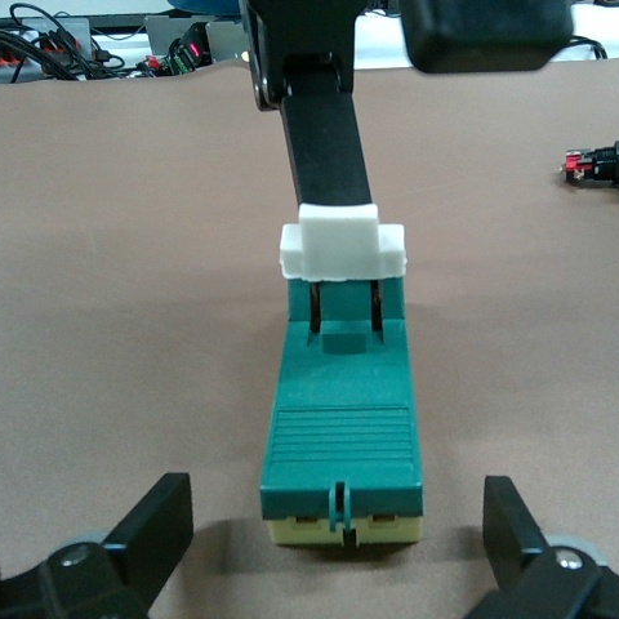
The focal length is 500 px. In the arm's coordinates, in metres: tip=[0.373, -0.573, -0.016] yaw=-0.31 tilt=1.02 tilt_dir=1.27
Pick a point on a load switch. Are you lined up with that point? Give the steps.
Load switch: pixel (338, 432)
Spot straight below the gripper: (337, 504)
Gap right in the picture ≈ 0.002 m
Gap up in the picture ≈ 0.000 m
Picture right, in the arm's axes = (cos(yaw), sin(yaw)) = (cos(-0.31), sin(-0.31)) = (0.952, -0.305)
Picture up, in the arm's axes = (-sin(yaw), cos(yaw)) = (0.305, 0.952)
Move = gap right × picture right + gap up × picture up = 0.002 × (0.952, -0.305) + 0.000 × (0.305, 0.952) = (0.002, -0.001) m
Goal = tip + move = (0.373, -0.573) + (0.002, -0.001) = (0.375, -0.574) m
Length of the move = √(0.002² + (-0.001)²) = 0.002 m
Lined up (within 0.02 m)? 0.002 < 0.02, so yes
